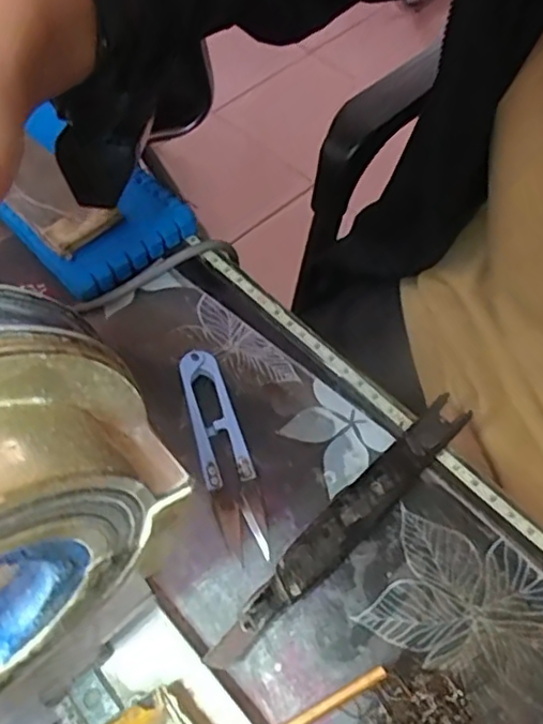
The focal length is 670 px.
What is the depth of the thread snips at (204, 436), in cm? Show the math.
Edge pixels: (195, 350), (265, 559)
Actual size ≈ 10.3 cm
Size in the image = √((265 − 195)² + (559 − 350)²) = 220 px
Distance from the camera = focal length × actual size ÷ size in the image = 670 × 10.3 ÷ 220 = 31.4 cm
